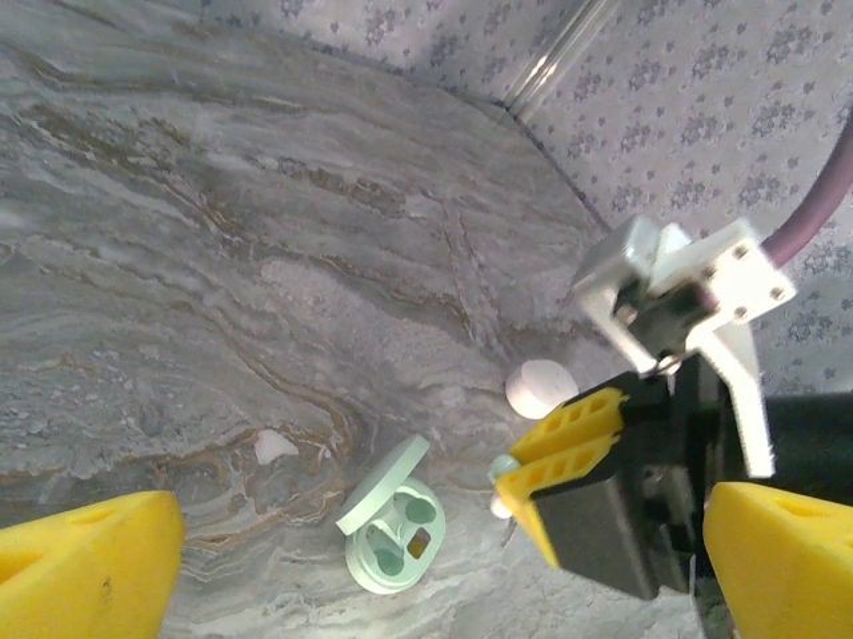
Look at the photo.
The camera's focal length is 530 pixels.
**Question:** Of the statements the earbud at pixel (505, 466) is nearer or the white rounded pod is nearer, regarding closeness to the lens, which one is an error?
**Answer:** the white rounded pod is nearer

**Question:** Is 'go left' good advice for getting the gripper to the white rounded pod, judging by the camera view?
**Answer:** no

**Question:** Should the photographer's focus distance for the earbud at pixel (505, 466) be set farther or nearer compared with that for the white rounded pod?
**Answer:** nearer

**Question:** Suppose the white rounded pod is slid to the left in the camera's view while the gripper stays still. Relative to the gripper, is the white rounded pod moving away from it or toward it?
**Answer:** toward it

